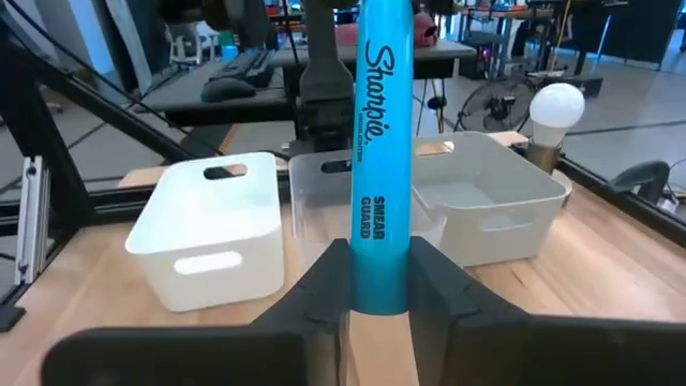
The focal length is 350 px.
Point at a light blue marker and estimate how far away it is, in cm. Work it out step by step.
Location: (381, 151)
Edge pixels: (351, 156), (411, 158)
Apparent size = √((411 - 351)² + (158 - 156)²) = 60 px
True size ≈ 1.8 cm
Depth = focal length × true size / apparent size = 350 × 1.8 / 60 = 10.5 cm
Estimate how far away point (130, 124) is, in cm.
42.4
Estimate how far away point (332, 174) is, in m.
0.48
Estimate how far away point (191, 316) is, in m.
0.33
